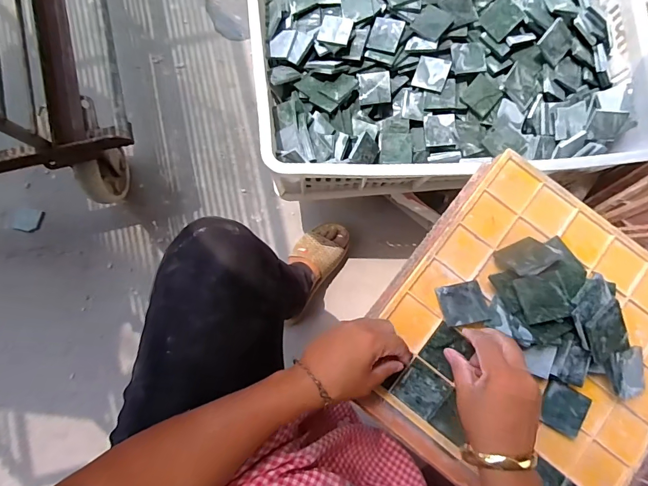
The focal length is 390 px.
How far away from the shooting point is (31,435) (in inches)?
25.95

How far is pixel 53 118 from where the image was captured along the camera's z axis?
1.848 feet

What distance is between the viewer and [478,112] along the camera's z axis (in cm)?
59.4

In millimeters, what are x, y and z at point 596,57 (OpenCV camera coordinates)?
(414, -283, 606)

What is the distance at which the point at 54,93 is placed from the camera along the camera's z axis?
0.57 meters

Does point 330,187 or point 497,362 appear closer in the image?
point 497,362

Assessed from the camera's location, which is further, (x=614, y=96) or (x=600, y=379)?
(x=614, y=96)

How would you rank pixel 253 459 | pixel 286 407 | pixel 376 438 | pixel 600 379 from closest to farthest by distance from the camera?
pixel 286 407 < pixel 253 459 < pixel 600 379 < pixel 376 438

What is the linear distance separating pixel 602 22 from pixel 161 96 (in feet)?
2.51

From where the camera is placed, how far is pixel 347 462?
1.717 ft

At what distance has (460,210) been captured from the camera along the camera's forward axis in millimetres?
470

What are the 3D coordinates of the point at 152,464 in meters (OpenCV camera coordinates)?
(-0.136, 0.176, 0.311)

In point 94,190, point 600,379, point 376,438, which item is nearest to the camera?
point 600,379

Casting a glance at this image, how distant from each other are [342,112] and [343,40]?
10.3cm

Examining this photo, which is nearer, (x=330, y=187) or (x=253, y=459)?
(x=253, y=459)

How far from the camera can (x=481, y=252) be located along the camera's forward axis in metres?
0.46

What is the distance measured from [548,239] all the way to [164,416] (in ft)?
1.44

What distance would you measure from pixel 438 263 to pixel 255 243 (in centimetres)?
21.1

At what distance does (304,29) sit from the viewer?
2.049ft

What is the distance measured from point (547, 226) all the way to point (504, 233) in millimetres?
47

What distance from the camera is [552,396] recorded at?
430mm

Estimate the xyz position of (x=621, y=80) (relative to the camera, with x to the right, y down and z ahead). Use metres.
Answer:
(0.456, -0.249, 0.612)

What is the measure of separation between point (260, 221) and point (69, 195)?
1.138 feet
